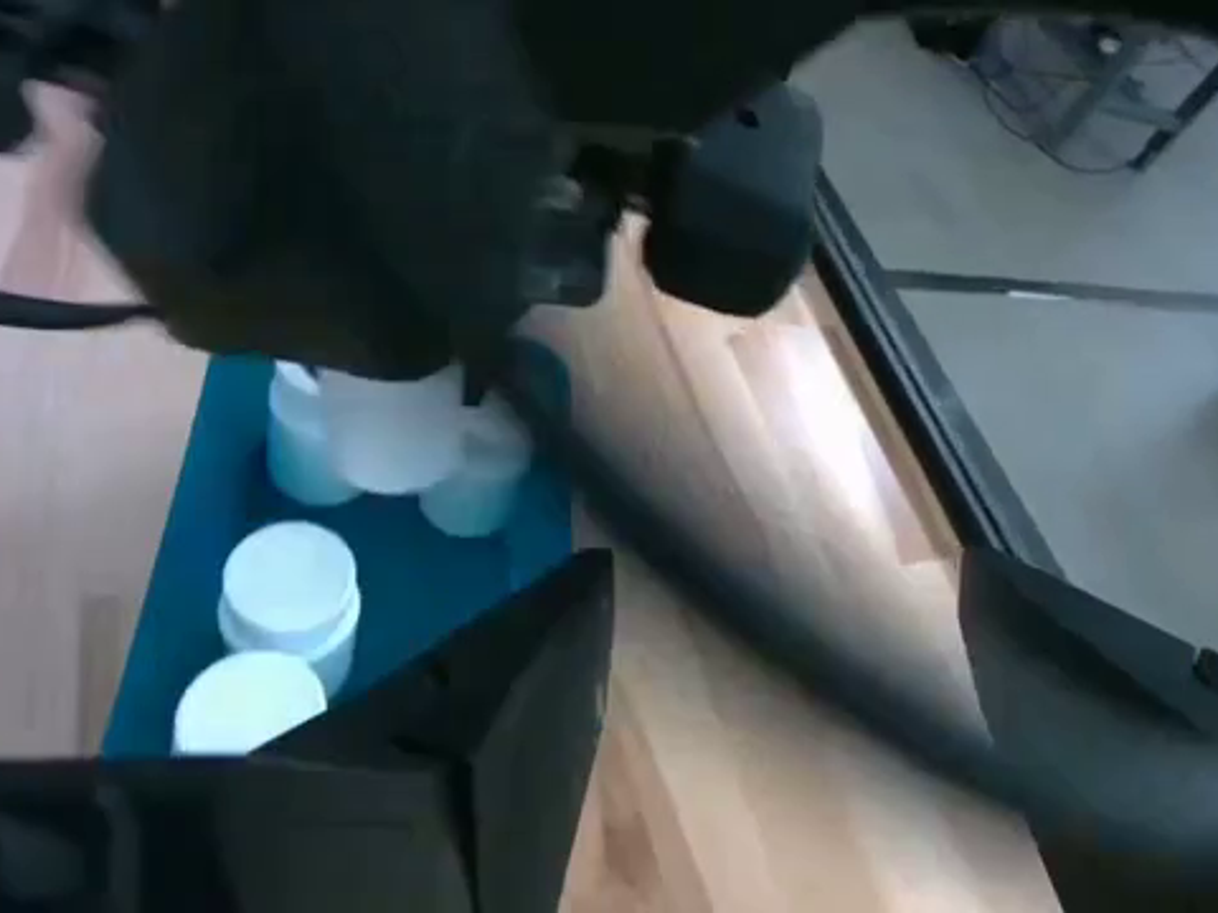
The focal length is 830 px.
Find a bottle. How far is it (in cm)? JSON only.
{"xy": [381, 432], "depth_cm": 23.1}
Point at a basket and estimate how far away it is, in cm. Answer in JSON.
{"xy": [178, 597], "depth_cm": 25.0}
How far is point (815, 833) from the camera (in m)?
0.341
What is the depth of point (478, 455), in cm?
30.7
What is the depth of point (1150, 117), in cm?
334.7
